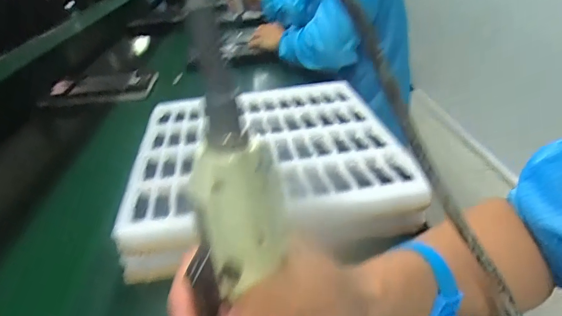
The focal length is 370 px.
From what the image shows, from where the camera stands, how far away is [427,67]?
1.367 m

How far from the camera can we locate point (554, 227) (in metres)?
0.304

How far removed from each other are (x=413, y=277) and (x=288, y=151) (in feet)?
0.847

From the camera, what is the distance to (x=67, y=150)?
1.309 metres

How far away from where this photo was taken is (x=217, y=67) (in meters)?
0.903

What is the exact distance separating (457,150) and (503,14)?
25.17 inches

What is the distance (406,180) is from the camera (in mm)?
411

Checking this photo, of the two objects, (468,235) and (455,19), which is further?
(455,19)

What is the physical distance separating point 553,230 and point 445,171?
1.612 m

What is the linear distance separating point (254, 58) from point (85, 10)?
126.1 cm

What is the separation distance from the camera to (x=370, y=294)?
230mm

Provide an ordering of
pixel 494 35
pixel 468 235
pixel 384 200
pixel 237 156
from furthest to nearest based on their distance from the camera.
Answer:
pixel 494 35 > pixel 384 200 > pixel 468 235 > pixel 237 156

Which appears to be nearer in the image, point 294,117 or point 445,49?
point 294,117

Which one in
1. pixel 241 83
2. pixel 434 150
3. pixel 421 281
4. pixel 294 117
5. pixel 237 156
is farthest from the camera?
pixel 434 150

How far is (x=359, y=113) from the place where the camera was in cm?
55.5

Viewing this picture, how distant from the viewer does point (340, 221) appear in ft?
1.336

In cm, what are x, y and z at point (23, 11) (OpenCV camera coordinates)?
(-104.4, -59.4, 151.8)

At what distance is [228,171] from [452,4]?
1225 millimetres

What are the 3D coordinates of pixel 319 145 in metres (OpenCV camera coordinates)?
(0.050, -0.017, 0.497)

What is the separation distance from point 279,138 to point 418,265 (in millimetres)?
285

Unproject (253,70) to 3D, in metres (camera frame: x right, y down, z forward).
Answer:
(-0.066, -0.209, 0.899)

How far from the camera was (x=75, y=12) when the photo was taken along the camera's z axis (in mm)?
1655

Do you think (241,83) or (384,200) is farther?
(241,83)
